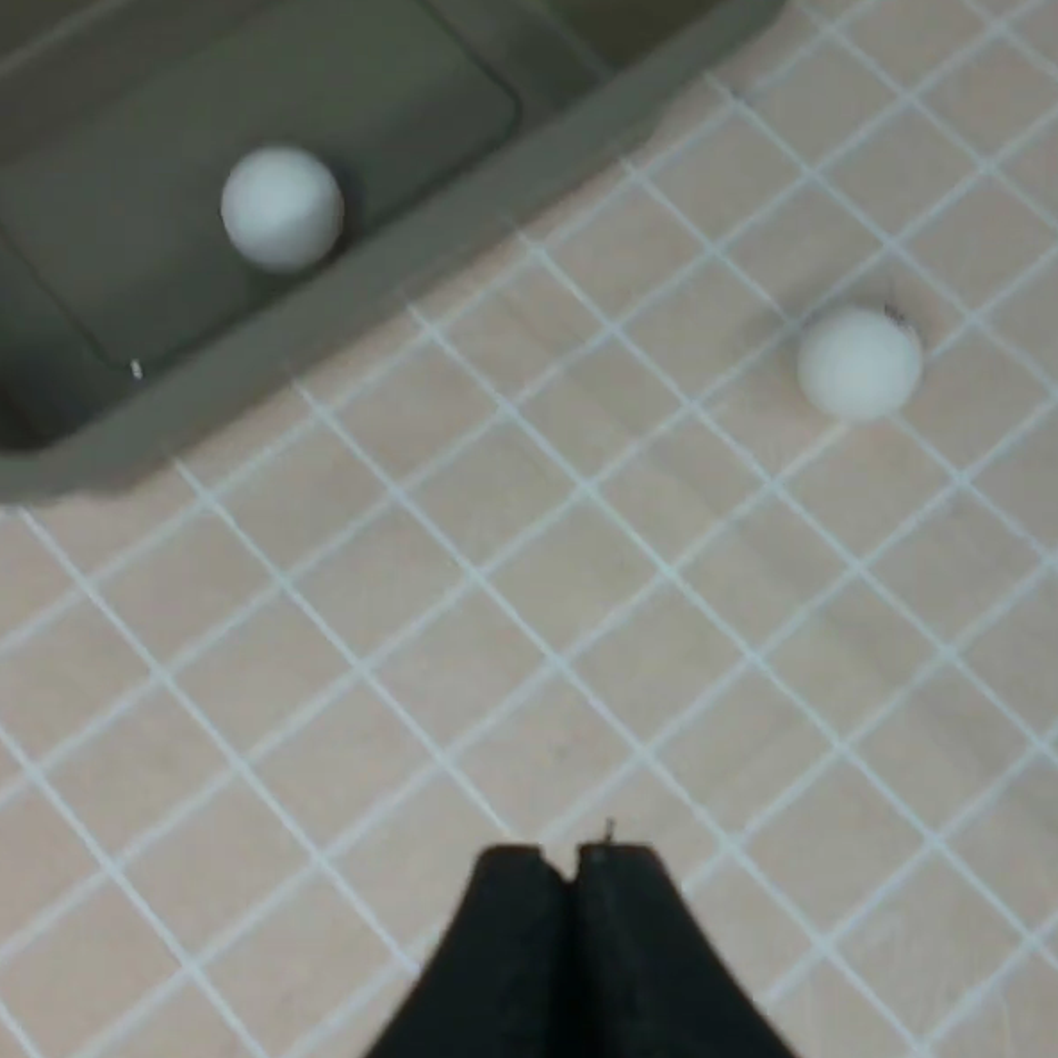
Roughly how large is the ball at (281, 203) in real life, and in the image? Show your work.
Physical span ≈ 4.1 cm
Edges: (281, 147), (281, 273)
Apparent span = 273 − 147 = 126 px
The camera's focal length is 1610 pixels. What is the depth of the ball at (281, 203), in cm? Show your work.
Depth = focal length × physical span / apparent span = 1610 × 4.1 / 126 = 52.4 cm
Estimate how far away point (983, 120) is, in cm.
57.9
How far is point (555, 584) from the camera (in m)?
0.514
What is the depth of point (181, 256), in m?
0.552
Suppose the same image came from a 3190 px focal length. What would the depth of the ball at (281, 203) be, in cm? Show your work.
Depth = focal length × physical span / apparent span = 3190 × 4.1 / 126 = 103.8 cm
